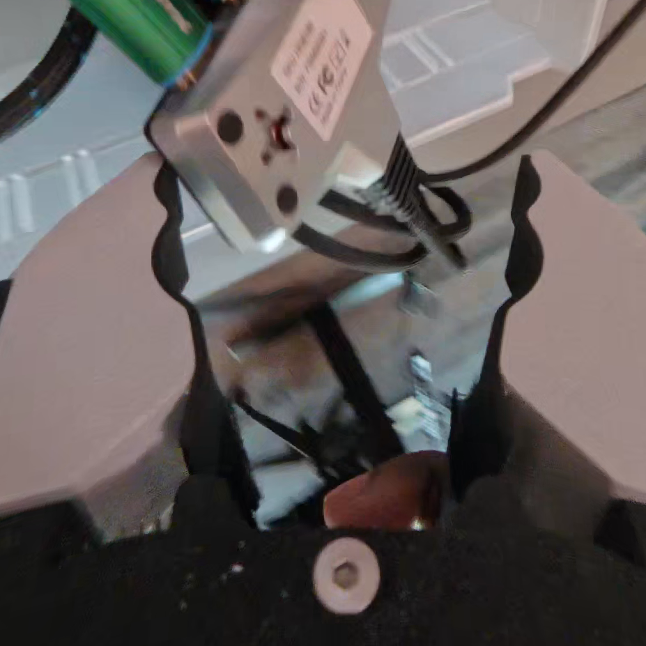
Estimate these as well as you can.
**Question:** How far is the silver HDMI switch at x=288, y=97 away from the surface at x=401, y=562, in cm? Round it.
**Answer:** 9

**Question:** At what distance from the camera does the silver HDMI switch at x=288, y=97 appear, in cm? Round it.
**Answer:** 11

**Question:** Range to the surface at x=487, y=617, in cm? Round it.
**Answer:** 5

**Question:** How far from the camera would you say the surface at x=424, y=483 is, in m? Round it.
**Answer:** 0.29

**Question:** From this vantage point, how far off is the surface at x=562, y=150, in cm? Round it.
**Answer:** 166

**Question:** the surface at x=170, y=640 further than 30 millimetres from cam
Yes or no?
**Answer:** Yes

